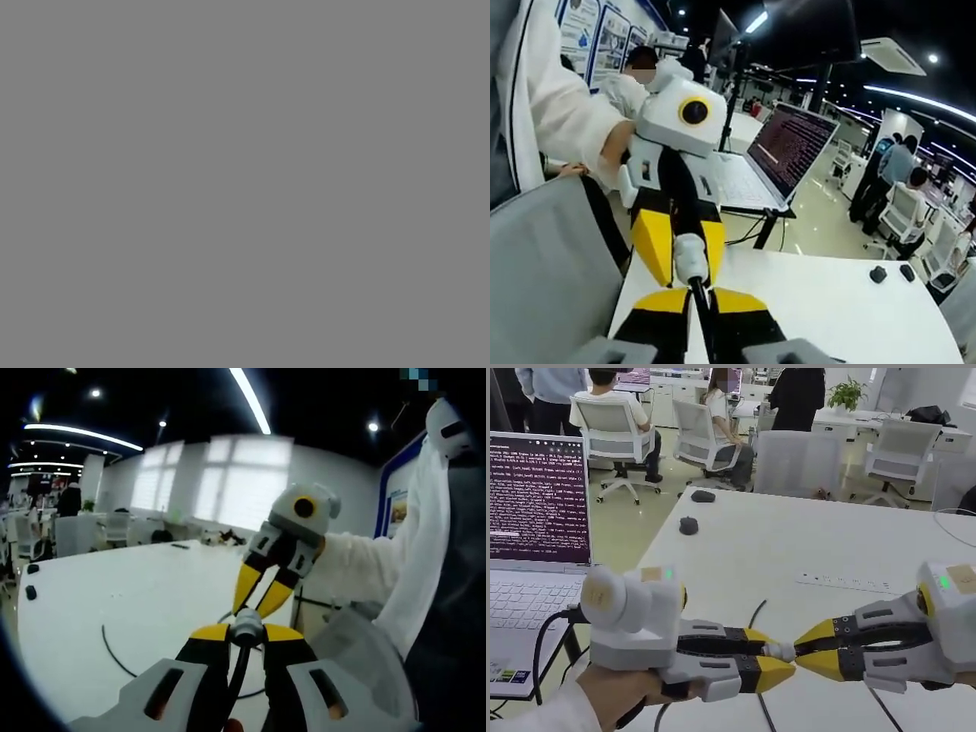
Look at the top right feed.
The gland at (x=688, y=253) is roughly 2.0 cm across.
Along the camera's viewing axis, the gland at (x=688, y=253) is 13.1 cm out.
